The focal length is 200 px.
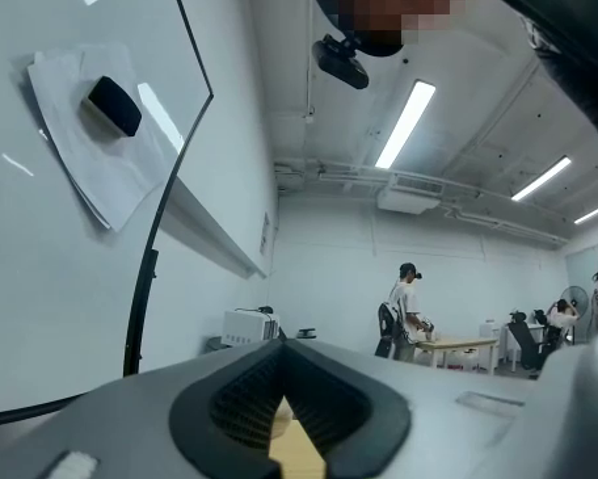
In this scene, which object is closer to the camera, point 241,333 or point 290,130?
point 241,333

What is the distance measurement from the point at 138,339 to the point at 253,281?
7.596 feet

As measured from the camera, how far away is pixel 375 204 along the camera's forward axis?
360.2 cm

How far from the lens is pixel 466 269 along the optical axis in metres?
3.267

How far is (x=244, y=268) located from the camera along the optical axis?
2224 millimetres

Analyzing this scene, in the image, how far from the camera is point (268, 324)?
4.355 feet

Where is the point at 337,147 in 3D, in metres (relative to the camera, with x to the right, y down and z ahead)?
(0.585, -1.378, 2.808)

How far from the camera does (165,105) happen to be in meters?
0.370

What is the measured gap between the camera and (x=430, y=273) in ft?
10.603

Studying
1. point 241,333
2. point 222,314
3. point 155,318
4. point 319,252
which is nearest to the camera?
point 155,318

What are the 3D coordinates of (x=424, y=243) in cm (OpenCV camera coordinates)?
(235.9, 6.1, 340.6)

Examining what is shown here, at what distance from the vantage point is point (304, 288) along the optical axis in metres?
3.063

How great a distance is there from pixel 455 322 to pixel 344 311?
2211mm

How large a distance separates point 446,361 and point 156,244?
3749 mm

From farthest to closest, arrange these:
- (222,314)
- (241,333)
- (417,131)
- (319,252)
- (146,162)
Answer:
1. (319,252)
2. (417,131)
3. (222,314)
4. (241,333)
5. (146,162)

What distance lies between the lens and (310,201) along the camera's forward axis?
3.559 meters

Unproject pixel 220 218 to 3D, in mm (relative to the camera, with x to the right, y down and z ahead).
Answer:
(-473, -130, 1147)

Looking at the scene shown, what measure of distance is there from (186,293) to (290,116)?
2062 millimetres

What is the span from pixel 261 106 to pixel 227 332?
2.176 m

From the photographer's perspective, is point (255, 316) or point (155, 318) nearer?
point (155, 318)

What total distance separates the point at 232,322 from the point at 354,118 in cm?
266.8

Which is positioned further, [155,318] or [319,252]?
[319,252]

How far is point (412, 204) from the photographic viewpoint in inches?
128.73
